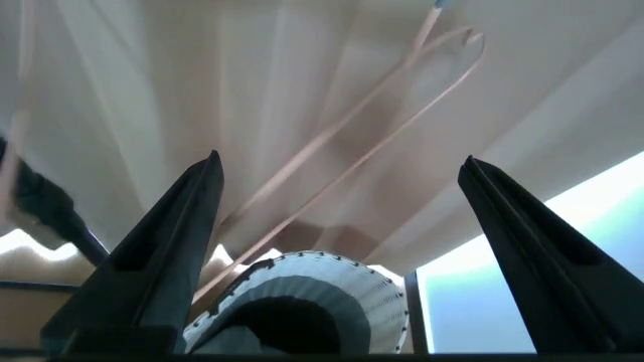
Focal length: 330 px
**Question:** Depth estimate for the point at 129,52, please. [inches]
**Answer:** 16.0 in

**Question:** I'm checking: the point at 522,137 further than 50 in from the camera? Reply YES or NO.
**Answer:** NO

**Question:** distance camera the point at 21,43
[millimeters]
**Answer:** 388 mm

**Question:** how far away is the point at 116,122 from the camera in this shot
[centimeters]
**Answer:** 51.7 cm

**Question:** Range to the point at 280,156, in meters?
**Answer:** 0.651 m

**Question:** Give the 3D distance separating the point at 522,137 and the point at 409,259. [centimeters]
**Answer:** 66.0 cm

